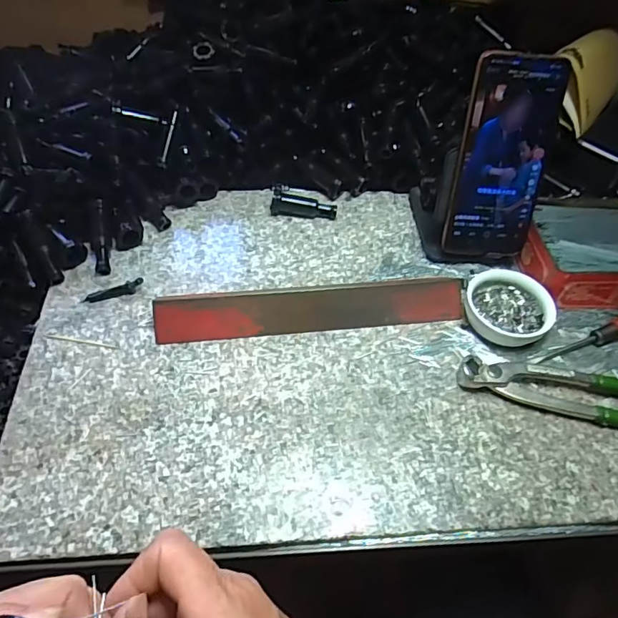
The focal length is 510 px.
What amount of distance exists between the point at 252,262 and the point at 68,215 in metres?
0.174

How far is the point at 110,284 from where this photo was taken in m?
0.451

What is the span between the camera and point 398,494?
13.70 inches

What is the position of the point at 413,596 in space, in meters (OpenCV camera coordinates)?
(0.116, 0.317, 0.558)

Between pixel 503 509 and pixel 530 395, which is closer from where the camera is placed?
pixel 503 509

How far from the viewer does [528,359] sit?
1.389 ft

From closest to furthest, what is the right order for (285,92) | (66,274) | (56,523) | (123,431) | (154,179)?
(56,523), (123,431), (66,274), (154,179), (285,92)

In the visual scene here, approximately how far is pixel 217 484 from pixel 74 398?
12.9 centimetres

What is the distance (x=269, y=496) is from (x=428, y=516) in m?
0.108

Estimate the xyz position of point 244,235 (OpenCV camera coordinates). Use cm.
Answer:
(-6.4, -7.3, 50.1)

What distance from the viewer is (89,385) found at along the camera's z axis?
38.7cm

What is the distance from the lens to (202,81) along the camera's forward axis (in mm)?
515

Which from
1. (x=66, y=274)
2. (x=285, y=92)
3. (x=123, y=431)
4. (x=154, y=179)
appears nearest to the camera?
(x=123, y=431)

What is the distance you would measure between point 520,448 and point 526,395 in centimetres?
4.2

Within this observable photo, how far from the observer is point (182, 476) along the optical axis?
0.347 metres

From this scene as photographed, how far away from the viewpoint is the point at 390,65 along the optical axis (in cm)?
57.0

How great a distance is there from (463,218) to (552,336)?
0.429 feet

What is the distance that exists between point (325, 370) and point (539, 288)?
20.3 cm

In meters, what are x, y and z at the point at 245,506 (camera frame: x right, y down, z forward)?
(-0.042, 0.132, 0.337)

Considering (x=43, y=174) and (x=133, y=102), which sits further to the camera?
(x=133, y=102)

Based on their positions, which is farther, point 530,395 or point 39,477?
point 530,395

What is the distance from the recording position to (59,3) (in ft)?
2.018

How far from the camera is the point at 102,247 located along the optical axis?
457 millimetres
